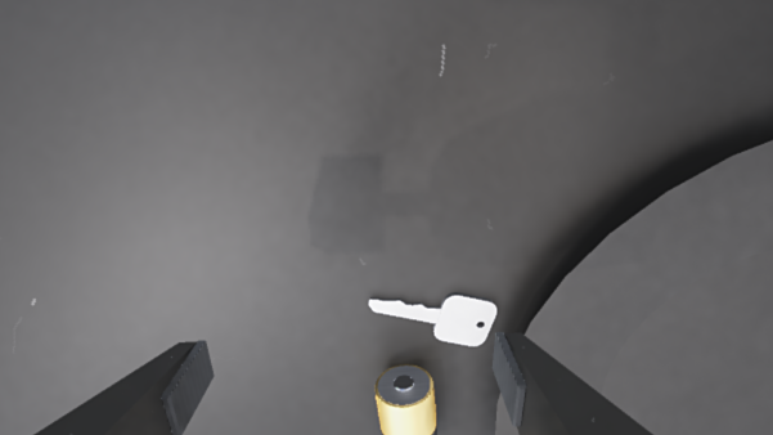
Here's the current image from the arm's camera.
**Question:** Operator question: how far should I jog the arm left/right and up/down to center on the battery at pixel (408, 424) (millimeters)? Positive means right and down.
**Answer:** 18, 70

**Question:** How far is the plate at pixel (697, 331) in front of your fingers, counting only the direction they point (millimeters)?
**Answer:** 64

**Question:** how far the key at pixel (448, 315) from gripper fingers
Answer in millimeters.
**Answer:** 79

